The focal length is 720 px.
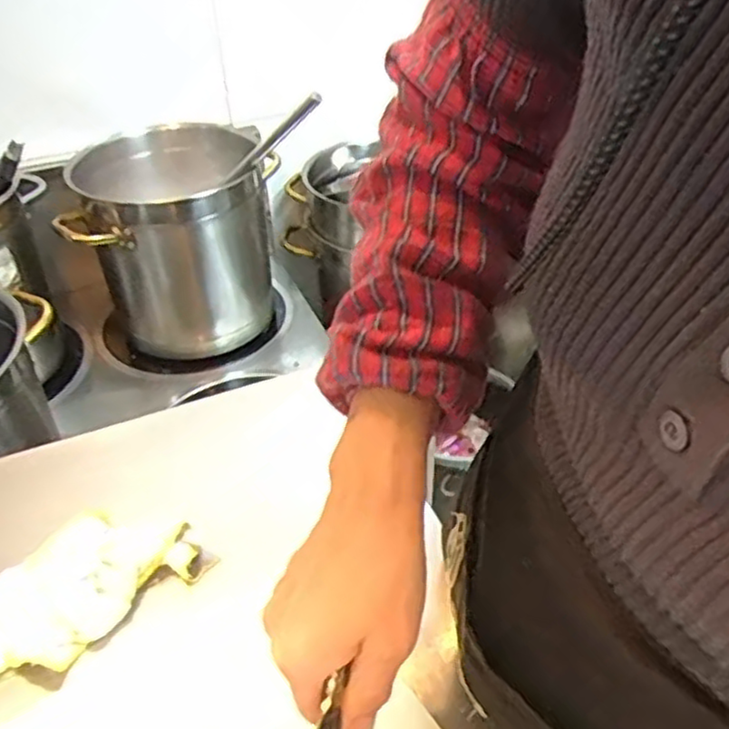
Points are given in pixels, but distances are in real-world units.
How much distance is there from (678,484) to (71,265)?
4.394 feet

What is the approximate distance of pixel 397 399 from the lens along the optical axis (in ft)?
1.11

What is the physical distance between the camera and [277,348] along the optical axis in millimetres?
1290

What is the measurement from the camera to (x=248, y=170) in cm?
109.8

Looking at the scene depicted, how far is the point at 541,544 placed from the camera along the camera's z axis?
0.31 m

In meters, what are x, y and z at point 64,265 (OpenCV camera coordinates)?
(-0.560, -0.185, 1.341)

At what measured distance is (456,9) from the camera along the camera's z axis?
321mm

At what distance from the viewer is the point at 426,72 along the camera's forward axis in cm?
33.4

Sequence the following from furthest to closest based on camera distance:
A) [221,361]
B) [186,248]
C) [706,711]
[221,361]
[186,248]
[706,711]

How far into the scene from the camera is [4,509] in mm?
715

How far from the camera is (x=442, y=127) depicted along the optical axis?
349mm

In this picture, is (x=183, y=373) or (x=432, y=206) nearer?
(x=432, y=206)

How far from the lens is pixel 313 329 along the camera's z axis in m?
1.35

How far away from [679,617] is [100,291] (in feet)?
4.70

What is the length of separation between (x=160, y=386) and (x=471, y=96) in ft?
3.37

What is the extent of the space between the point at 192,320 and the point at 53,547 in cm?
72.8

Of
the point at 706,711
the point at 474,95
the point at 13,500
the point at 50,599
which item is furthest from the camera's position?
the point at 13,500

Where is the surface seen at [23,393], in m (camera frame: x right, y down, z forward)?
(-0.419, 0.036, 0.881)

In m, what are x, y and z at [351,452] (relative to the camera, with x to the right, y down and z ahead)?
(-0.006, 0.043, 0.348)

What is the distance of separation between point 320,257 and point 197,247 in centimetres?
32.2

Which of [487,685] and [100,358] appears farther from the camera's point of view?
[100,358]

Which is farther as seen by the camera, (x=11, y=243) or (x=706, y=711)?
(x=11, y=243)

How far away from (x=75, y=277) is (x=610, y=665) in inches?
52.31
